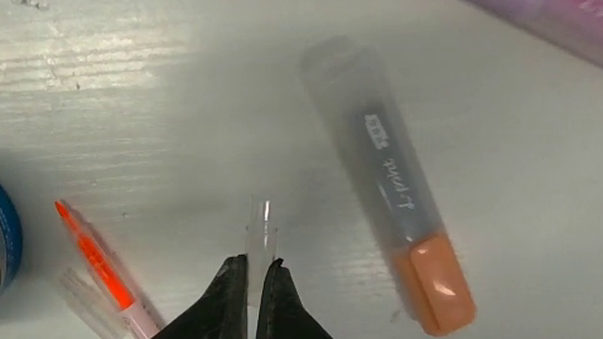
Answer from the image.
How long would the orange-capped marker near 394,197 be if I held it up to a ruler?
It's 12.1 cm long.

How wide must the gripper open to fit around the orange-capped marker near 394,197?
About 2.6 cm across.

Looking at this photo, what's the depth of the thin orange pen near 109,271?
Somewhere near 18.0 cm.

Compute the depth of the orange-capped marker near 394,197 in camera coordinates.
That's 18.1 cm.

